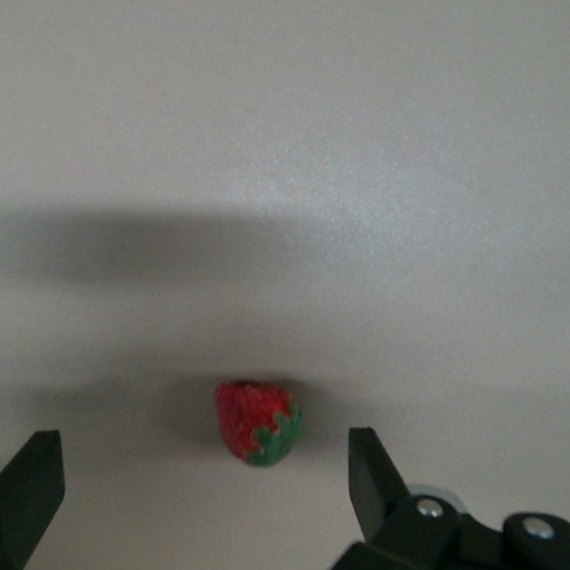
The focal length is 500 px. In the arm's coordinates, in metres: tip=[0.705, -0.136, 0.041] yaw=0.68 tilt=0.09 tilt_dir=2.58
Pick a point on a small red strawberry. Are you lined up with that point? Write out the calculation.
Small red strawberry: at (260, 423)
Where the gripper would land: (214, 407)
Gap right in the image ≈ 0.018 m
Gap up in the image ≈ -0.003 m
Image right, in the arm's axes = (cos(yaw), sin(yaw)) = (cos(0.68), sin(0.68)) = (0.778, 0.629)
Image up, in the arm's axes = (-sin(yaw), cos(yaw)) = (-0.629, 0.778)
Move = gap right × image right + gap up × image up = 0.018 × (0.778, 0.629) + (-0.003) × (-0.629, 0.778) = (0.016, 0.009) m
Target = tip + move = (0.705, -0.136) + (0.016, 0.009) = (0.721, -0.127) m
Distance to move = √(0.016² + 0.009²) = 0.018 m
Lined up (within 0.02 m)? 0.018 < 0.02, so yes
